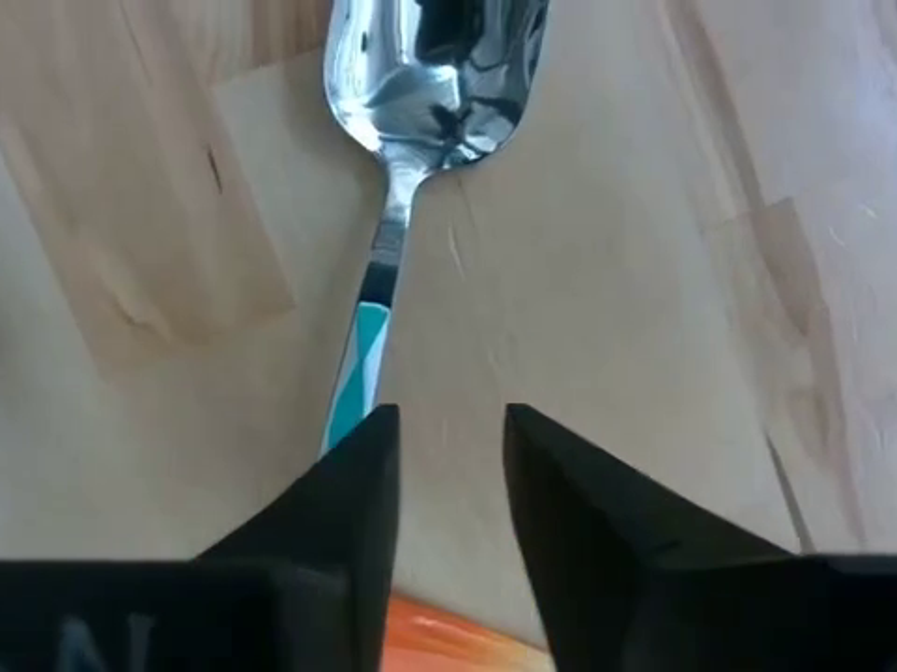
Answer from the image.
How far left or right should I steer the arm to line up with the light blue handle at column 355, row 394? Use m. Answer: left 0.021 meters
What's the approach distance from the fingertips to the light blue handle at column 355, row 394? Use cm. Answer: approx. 1.6 centimeters
